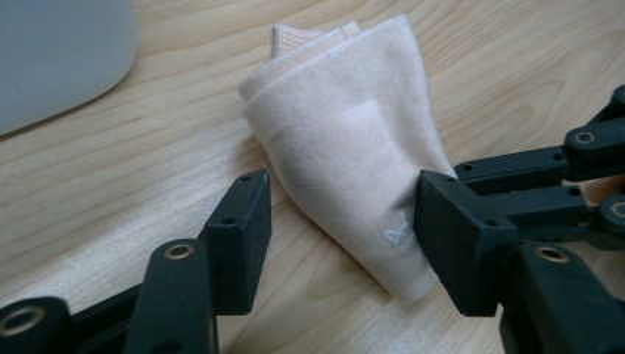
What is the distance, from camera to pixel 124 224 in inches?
3.83

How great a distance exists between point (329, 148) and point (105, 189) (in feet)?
0.236

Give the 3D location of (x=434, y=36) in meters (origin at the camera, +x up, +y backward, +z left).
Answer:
(0.086, -0.193, -0.074)

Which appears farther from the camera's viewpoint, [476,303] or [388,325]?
[388,325]

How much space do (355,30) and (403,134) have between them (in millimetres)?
33

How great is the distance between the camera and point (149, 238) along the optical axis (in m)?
0.097

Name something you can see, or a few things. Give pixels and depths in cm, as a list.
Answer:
- folded cream cloth (347,140): 9.5 cm

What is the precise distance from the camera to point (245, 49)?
0.145 m

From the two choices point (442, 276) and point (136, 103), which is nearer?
point (442, 276)

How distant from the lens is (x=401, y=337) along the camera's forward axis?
104 millimetres

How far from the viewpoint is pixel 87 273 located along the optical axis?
0.089 metres

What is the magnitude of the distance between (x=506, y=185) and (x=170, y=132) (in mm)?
121

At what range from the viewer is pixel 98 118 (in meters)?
0.111

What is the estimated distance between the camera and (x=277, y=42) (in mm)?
96

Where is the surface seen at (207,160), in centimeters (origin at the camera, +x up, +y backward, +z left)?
(0.6, -11.5, 3.8)

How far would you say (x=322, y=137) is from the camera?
3.67 inches

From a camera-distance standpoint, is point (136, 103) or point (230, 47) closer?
point (136, 103)

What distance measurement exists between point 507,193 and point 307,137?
76 mm
